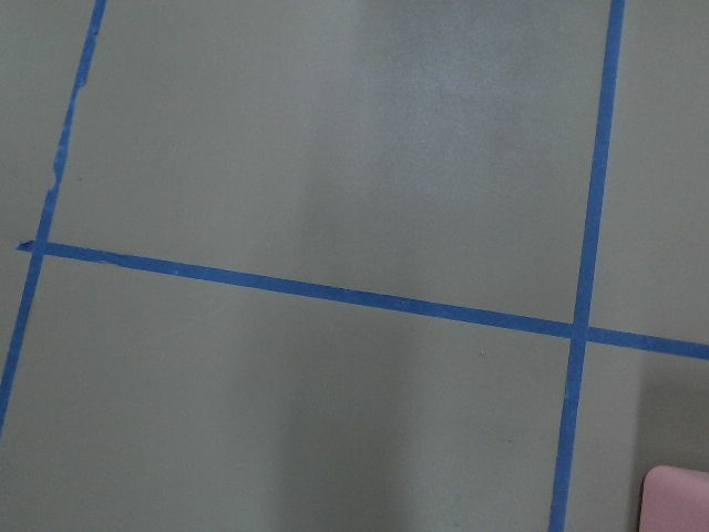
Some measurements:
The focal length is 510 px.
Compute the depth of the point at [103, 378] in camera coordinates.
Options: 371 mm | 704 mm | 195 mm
371 mm
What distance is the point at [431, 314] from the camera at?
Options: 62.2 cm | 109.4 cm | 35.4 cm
35.4 cm
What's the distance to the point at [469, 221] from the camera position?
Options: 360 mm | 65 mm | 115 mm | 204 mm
360 mm
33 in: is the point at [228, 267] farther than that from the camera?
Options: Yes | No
No
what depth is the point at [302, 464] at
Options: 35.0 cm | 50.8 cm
35.0 cm
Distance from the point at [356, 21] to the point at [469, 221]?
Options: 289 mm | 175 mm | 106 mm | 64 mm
175 mm
